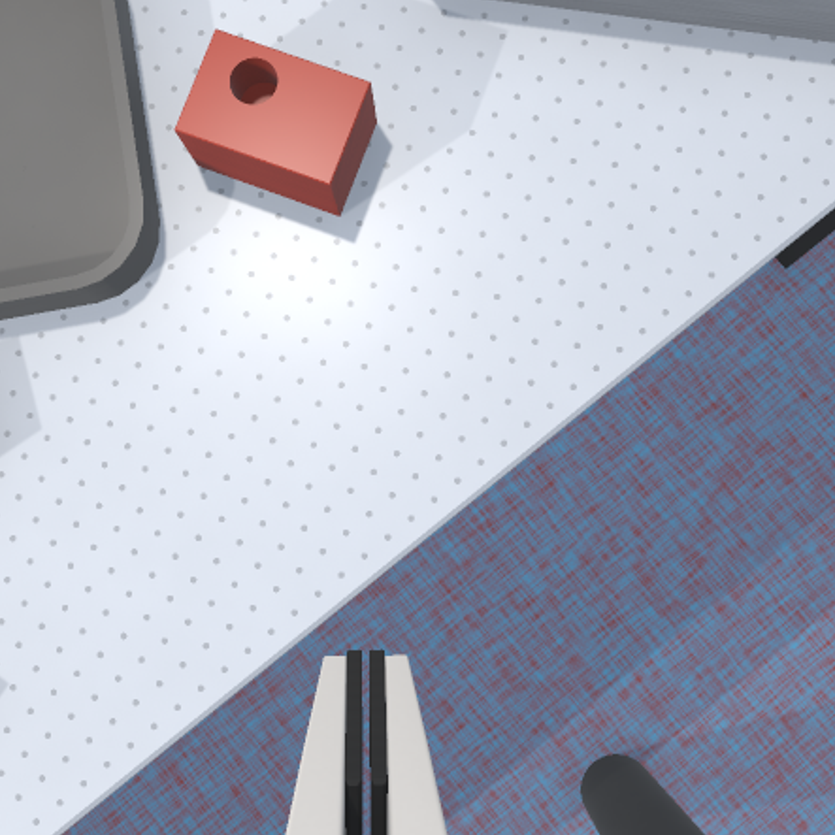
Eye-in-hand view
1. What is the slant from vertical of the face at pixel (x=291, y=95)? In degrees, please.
90
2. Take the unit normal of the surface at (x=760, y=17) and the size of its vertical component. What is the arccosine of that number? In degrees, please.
90
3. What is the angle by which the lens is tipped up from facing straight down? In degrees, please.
7
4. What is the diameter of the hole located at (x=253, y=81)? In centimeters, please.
1.9
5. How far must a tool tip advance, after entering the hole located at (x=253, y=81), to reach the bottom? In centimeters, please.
2.2
